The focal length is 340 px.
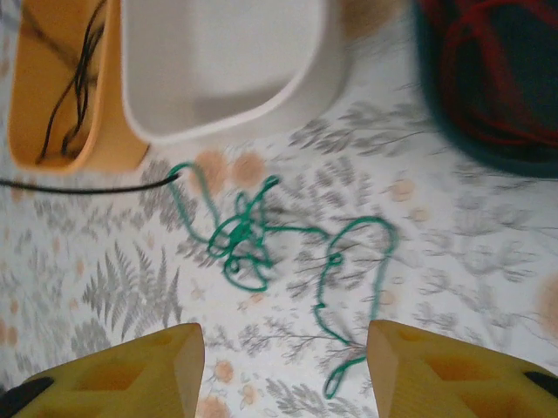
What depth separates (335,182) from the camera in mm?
232

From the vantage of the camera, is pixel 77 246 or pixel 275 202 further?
pixel 77 246

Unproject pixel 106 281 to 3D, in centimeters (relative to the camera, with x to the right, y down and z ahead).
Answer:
(-18.4, 7.7, 35.5)

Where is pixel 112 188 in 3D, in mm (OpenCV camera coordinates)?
(-179, -21, 359)

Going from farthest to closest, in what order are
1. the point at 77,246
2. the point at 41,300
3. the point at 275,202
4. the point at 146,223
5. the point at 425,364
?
the point at 41,300, the point at 77,246, the point at 146,223, the point at 275,202, the point at 425,364

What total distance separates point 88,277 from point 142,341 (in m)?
0.35

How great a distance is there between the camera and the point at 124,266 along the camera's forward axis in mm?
342

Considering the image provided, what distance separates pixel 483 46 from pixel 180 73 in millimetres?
227

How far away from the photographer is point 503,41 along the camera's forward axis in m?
0.18

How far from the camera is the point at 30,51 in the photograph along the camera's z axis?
1.163ft

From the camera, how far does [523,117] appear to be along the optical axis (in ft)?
0.57

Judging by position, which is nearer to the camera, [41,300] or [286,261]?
[286,261]

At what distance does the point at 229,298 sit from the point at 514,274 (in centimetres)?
19.2

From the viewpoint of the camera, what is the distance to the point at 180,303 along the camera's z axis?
0.981 feet

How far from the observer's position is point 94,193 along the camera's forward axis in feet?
1.23

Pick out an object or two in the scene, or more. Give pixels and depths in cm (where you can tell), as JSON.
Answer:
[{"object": "table", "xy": [453, 261], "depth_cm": 19.2}, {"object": "green cable", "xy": [240, 239]}]

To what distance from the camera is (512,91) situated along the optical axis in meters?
0.18

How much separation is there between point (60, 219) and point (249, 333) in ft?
0.98
